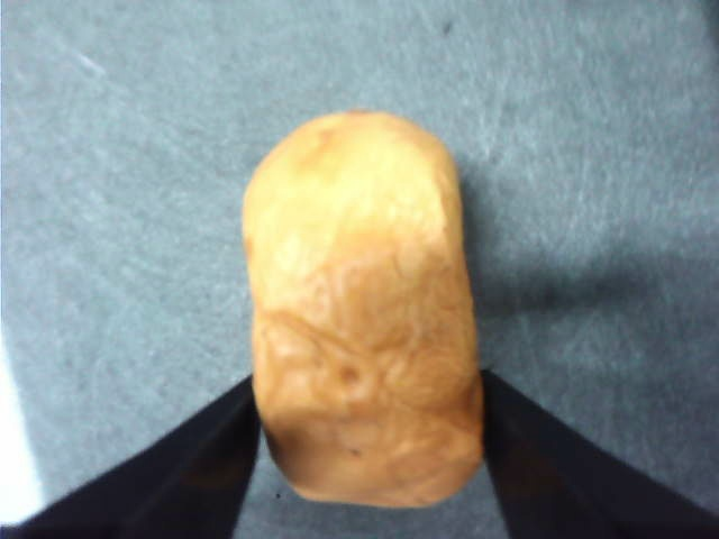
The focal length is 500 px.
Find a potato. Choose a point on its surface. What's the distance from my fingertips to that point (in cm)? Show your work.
Where the fingertips would meet: pixel (372, 389), depth ≈ 12.3 cm
Potato: pixel (360, 304), depth ≈ 9.3 cm
Forward = object depth - fingertip depth = 9.3 - 12.3 = -3.0 cm
Right of the fingertips ≈ -0.3 cm
Down from the fingertips ≈ -2.3 cm
Straight-line distance = √(forward² + right² + down²) = √((-3.0)² + (-0.3)² + (-2.3)²) = 3.8 cm
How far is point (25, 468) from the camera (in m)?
0.14
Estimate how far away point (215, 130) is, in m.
0.14
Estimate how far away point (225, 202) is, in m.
0.14
